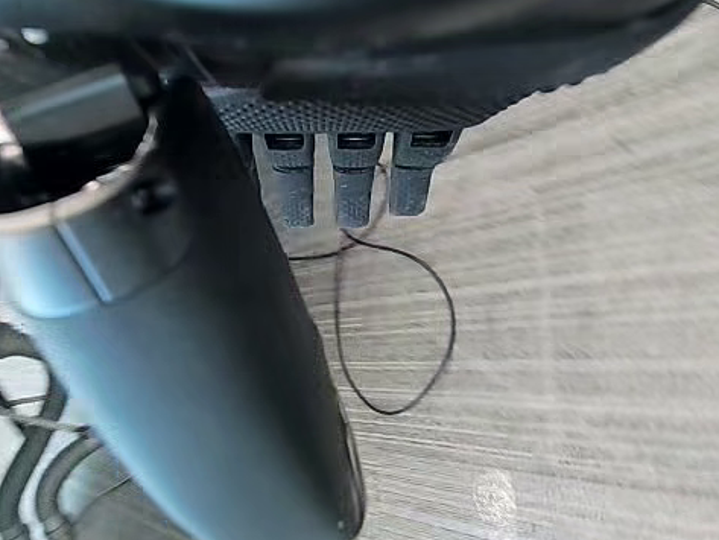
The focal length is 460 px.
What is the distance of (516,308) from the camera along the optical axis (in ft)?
2.278

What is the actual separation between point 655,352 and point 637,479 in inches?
5.85

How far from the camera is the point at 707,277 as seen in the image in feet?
1.825

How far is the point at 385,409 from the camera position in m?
0.807

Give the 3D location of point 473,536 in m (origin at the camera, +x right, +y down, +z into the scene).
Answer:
(0.157, 0.375, 0.672)

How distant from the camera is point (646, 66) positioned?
640 millimetres

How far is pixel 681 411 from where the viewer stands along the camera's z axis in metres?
0.550

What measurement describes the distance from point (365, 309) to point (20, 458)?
2.034 ft

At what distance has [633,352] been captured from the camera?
1.937 feet

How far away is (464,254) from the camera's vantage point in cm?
76.6

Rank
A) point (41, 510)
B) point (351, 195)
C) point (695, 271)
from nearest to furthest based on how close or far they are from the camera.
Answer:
point (351, 195) → point (695, 271) → point (41, 510)

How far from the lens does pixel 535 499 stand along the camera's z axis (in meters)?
0.631

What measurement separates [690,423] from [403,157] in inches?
22.74

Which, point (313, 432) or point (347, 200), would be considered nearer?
point (313, 432)

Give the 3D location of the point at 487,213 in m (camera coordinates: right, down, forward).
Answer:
(0.200, -0.091, 0.752)

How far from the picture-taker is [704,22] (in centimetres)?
60.5

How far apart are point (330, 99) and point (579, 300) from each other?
2.133 ft

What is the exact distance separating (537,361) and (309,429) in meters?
0.654

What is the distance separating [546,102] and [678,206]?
0.245 meters

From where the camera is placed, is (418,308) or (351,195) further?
(418,308)

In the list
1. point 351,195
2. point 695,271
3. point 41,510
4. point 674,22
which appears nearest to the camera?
point 674,22

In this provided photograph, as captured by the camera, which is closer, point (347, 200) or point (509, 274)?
point (347, 200)

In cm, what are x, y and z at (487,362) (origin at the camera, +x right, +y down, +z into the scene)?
(18.7, 13.8, 70.7)
